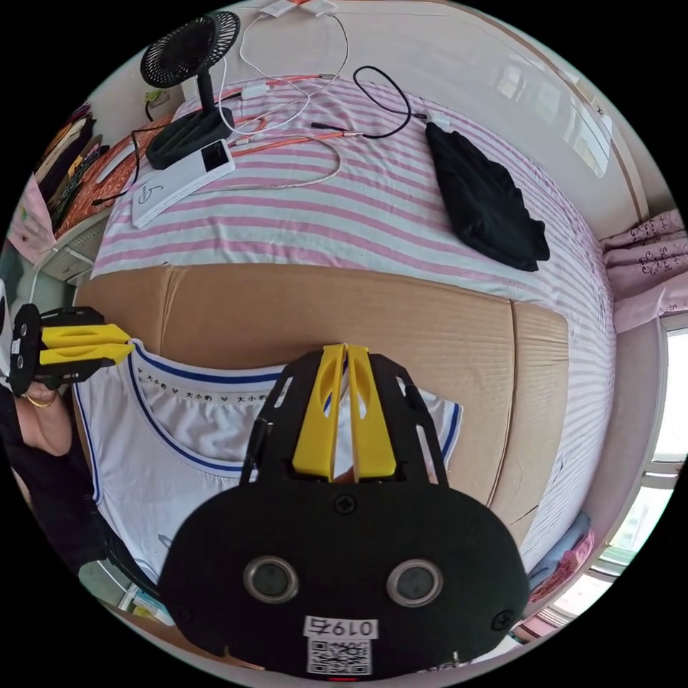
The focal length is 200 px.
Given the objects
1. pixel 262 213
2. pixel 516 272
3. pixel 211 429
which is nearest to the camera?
pixel 211 429

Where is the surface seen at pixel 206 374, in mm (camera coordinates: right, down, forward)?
(-156, 30, 201)

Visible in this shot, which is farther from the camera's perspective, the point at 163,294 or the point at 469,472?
the point at 469,472

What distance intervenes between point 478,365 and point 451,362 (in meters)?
0.056

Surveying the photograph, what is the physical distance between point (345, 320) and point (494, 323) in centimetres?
25.5

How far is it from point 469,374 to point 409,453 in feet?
0.858

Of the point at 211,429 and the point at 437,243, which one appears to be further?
the point at 437,243

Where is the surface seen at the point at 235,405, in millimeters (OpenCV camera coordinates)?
(-118, 63, 200)

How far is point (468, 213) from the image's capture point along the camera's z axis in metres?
0.252

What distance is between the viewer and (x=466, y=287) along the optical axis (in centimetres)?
29.2

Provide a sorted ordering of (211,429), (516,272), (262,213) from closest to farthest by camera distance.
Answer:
(211,429)
(262,213)
(516,272)

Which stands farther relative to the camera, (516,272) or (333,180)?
(516,272)

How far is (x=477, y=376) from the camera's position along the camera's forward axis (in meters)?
0.268

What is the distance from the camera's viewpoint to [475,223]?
247mm

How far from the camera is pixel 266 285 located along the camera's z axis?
22.4cm

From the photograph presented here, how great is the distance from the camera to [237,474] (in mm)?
191

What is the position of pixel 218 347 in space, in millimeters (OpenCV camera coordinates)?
(-144, -2, 209)

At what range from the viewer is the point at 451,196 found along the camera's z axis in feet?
0.898

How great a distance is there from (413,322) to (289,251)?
0.620 feet

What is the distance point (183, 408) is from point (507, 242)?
0.567m

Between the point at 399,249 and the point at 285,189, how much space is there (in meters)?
0.198

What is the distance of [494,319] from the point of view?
283 millimetres

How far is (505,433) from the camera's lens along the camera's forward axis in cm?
27.3
